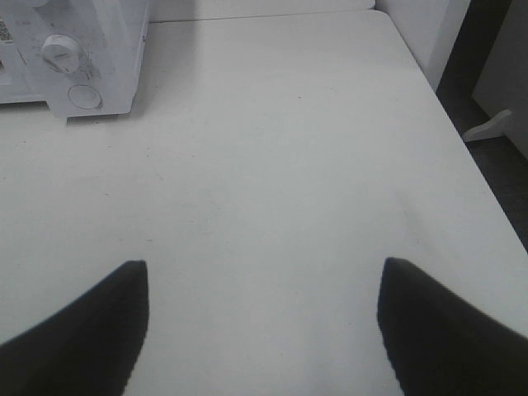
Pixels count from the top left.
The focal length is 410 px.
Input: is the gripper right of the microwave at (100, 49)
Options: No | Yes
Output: Yes
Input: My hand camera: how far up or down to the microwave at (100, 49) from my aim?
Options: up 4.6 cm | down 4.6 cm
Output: up 4.6 cm
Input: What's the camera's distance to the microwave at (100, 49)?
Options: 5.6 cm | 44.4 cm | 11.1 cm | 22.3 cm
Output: 44.4 cm
